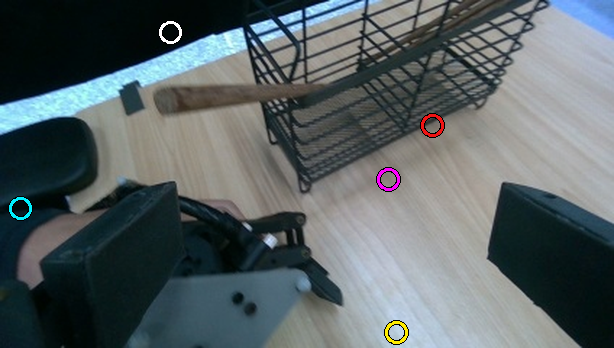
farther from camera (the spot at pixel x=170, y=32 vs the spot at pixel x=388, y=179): spot at pixel x=170, y=32
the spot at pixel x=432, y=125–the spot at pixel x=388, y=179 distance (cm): 8
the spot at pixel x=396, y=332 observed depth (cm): 22
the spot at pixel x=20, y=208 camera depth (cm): 27
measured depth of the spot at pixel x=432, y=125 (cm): 31
